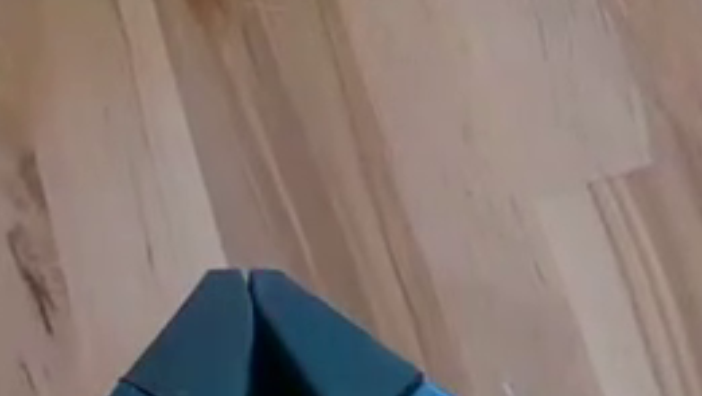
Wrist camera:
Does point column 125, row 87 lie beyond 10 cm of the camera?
yes
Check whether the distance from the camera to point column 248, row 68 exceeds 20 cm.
yes
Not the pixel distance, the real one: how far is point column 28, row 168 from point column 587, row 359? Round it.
That's roughly 16 cm.
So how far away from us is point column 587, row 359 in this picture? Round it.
The depth is 26 cm.
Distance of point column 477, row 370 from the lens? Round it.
Looks like 25 cm.
